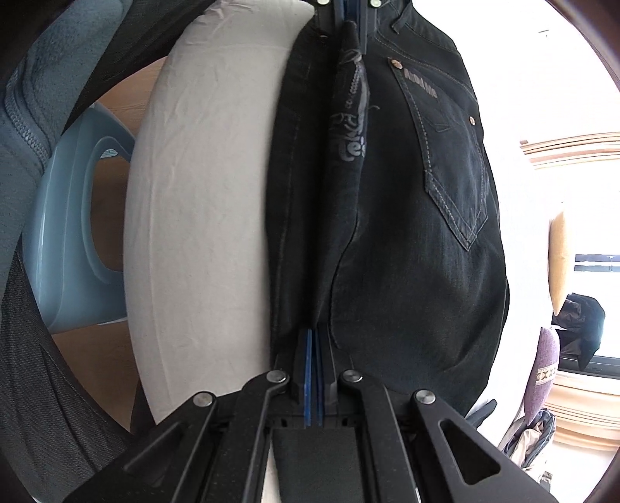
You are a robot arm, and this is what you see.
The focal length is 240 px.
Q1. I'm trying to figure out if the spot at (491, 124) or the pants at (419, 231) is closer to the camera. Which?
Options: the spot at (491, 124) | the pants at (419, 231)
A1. the pants at (419, 231)

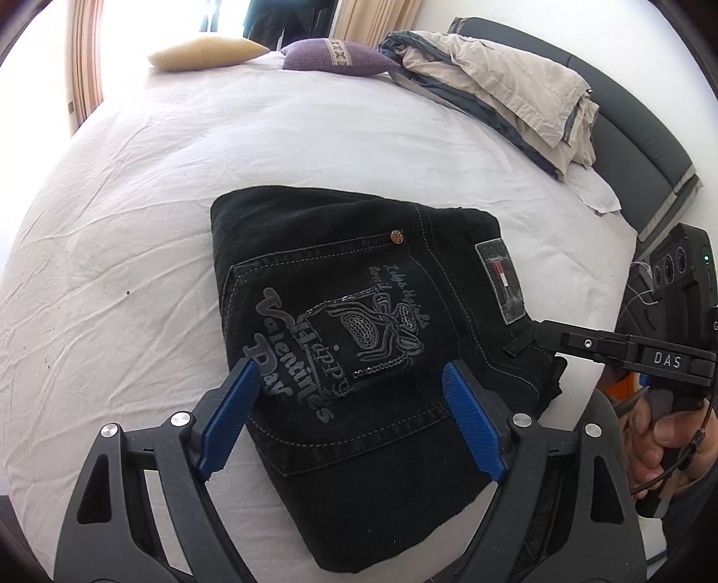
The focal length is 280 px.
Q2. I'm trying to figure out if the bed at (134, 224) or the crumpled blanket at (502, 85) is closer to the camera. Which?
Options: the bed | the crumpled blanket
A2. the bed

